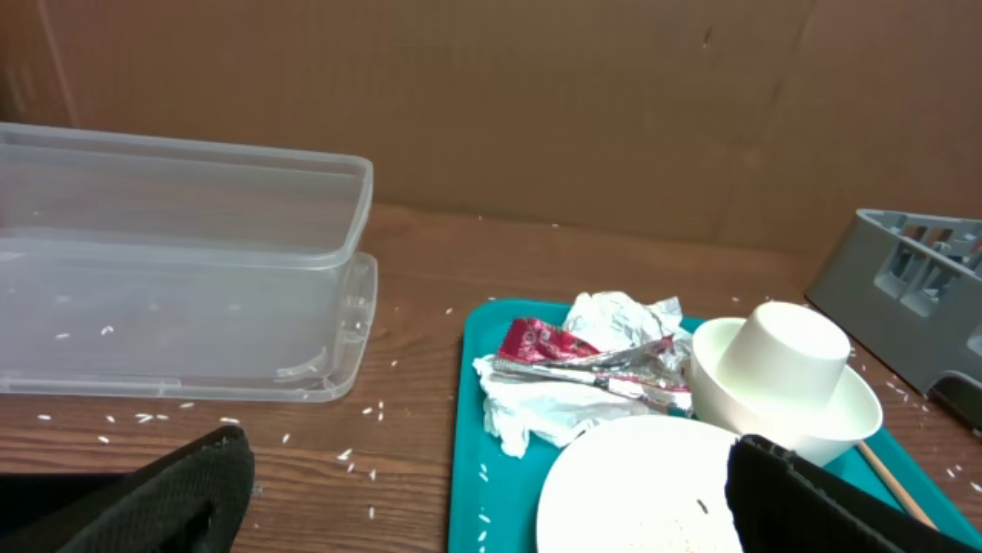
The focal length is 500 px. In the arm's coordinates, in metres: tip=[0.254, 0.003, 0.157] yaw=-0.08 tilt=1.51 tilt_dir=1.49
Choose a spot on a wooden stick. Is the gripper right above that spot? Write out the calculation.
Wooden stick: pixel (875, 461)
Where the gripper would land: below the picture
Error right in the picture ≈ 0.285 m
Error up in the picture ≈ 0.165 m
Picture right, in the arm's axes = (cos(yaw), sin(yaw)) = (cos(-0.08), sin(-0.08)) = (0.997, -0.080)
Picture up, in the arm's axes = (-sin(yaw), cos(yaw)) = (0.080, 0.997)
Move = error right × picture right + error up × picture up = 0.285 × (0.997, -0.080) + 0.165 × (0.080, 0.997) = (0.297, 0.142) m
Target = tip + move = (0.254, 0.003) + (0.297, 0.142) = (0.551, 0.145) m
Distance to move = √(0.297² + 0.142²) = 0.329 m
Lined up (within 0.02 m)? 0.329 ≥ 0.02, so no
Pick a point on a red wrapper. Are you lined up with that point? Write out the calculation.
Red wrapper: pixel (537, 343)
Where the gripper would land: below the picture
Error right in the picture ≈ 0.047 m
Error up in the picture ≈ 0.200 m
Picture right, in the arm's axes = (cos(yaw), sin(yaw)) = (cos(-0.08), sin(-0.08)) = (0.997, -0.080)
Picture up, in the arm's axes = (-sin(yaw), cos(yaw)) = (0.080, 0.997)
Move = error right × picture right + error up × picture up = 0.047 × (0.997, -0.080) + 0.200 × (0.080, 0.997) = (0.063, 0.196) m
Target = tip + move = (0.254, 0.003) + (0.063, 0.196) = (0.317, 0.199) m
Distance to move = √(0.063² + 0.196²) = 0.206 m
Lined up (within 0.02 m)? 0.206 ≥ 0.02, so no
